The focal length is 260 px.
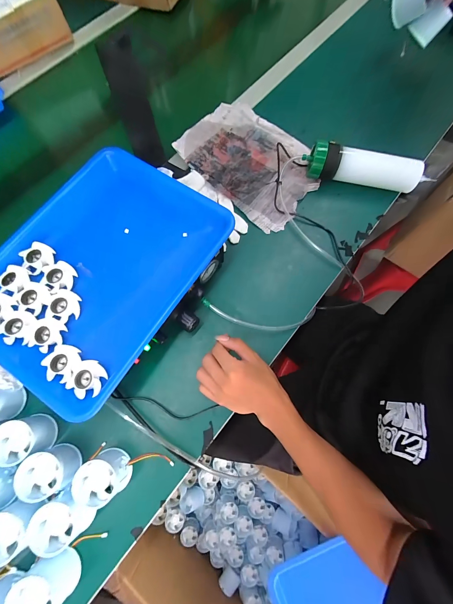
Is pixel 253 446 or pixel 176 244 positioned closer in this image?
pixel 176 244

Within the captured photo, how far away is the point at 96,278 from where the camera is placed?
0.372 meters

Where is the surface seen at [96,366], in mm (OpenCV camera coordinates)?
(-164, 81, 326)

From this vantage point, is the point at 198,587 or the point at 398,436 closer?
the point at 398,436

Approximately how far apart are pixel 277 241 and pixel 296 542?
881mm

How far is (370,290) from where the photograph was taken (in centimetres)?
89.3

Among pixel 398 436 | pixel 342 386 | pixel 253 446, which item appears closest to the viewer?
pixel 398 436

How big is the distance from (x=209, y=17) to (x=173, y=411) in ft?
3.678

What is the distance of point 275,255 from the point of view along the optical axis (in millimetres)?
459

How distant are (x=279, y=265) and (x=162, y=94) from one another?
3.024ft

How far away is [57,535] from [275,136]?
71.3 centimetres

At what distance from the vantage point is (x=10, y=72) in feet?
1.907

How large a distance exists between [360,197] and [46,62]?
0.793m

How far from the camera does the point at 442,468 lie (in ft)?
0.968

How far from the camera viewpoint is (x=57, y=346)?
0.327 m

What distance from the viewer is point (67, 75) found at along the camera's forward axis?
66.3cm

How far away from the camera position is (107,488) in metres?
0.322

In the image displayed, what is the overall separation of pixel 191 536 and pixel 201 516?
56mm

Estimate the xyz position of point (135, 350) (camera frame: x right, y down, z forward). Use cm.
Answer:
(-12.0, 6.3, 33.7)

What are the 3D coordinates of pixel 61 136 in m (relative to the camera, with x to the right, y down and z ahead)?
(-0.462, -0.463, 0.722)

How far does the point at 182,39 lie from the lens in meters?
0.812

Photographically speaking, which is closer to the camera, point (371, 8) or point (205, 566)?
point (371, 8)

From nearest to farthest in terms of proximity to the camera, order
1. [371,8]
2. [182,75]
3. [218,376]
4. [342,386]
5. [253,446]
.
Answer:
[218,376] → [342,386] → [253,446] → [371,8] → [182,75]
